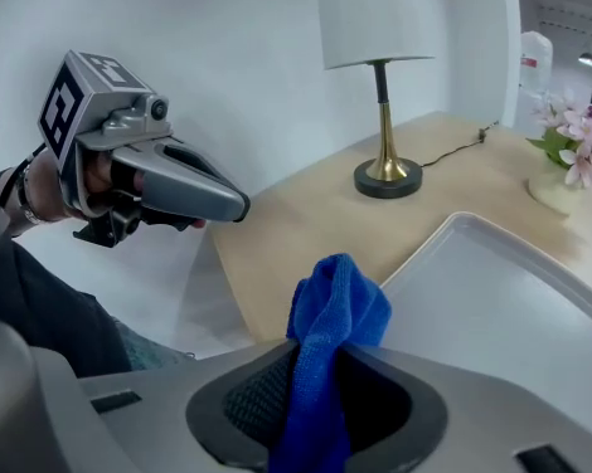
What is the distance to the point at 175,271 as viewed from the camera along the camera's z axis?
1.496 feet

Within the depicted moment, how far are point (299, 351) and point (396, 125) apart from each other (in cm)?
75.1

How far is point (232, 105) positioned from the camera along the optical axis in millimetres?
356

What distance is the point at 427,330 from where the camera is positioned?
13.6 centimetres

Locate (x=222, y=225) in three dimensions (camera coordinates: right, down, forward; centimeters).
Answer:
(-16.2, -2.4, 41.2)

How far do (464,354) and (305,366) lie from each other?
0.480 ft

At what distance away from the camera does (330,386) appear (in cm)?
7.8

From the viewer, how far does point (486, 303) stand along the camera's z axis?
0.124m

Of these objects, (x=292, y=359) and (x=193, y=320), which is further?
(x=193, y=320)

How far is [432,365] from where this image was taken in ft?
0.181

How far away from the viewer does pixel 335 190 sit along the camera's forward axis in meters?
0.365

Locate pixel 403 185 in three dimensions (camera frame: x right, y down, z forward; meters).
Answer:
(0.177, -0.088, 0.280)

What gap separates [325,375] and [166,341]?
68.7 cm

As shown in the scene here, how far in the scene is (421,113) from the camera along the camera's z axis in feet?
1.945

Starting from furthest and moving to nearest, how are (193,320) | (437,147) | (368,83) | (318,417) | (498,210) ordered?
(193,320) → (368,83) → (437,147) → (498,210) → (318,417)

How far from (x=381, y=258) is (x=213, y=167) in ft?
0.686

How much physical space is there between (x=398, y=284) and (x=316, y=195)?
0.812ft

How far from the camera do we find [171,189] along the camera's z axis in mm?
113

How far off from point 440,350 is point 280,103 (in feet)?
1.692

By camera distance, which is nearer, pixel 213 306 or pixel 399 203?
pixel 399 203

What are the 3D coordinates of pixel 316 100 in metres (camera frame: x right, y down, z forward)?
(0.043, -0.344, 0.421)

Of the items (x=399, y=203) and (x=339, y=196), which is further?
(x=339, y=196)

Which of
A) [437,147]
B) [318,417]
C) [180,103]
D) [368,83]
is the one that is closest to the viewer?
[318,417]
